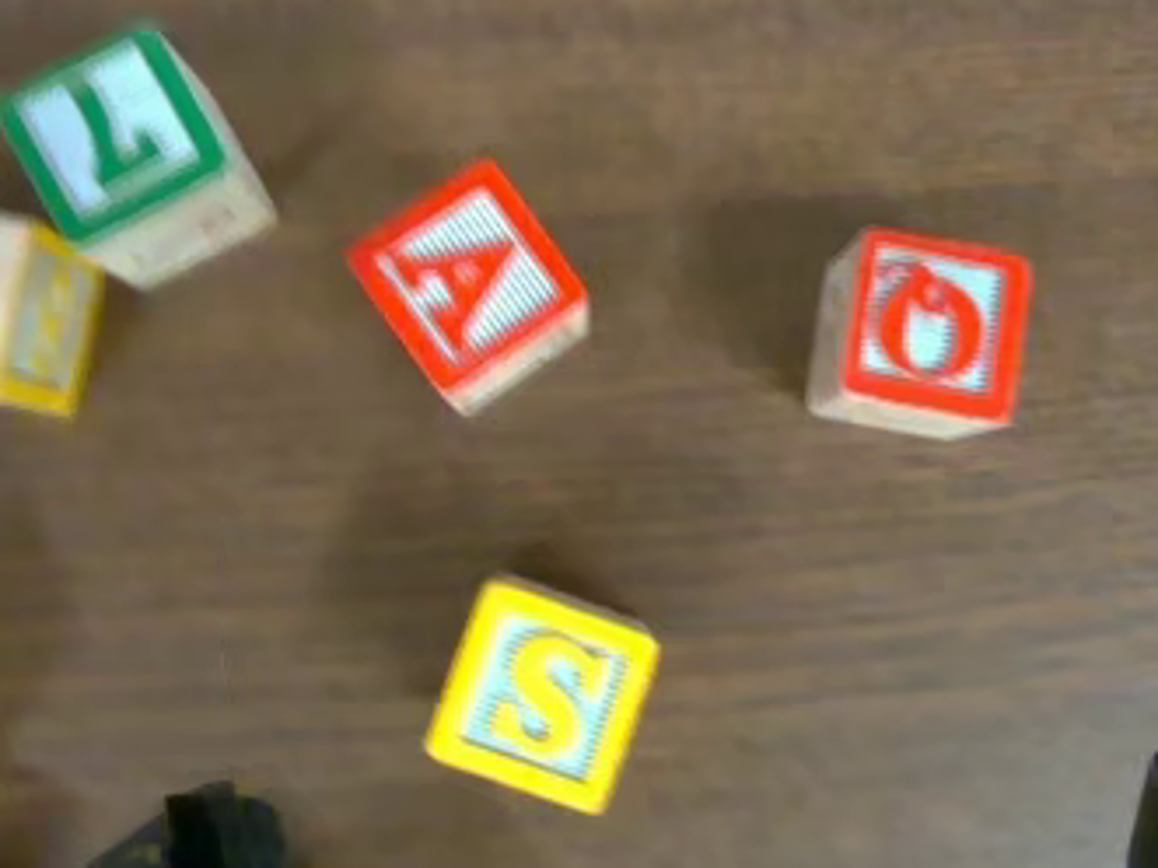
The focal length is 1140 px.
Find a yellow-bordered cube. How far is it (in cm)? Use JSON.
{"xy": [537, 715], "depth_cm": 18.6}
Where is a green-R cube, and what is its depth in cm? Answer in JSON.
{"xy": [131, 159], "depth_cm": 19.0}
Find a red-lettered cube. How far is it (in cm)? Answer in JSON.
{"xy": [474, 285], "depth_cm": 19.4}
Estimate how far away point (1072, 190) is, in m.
0.235
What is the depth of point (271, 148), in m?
0.223
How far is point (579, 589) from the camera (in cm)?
22.0
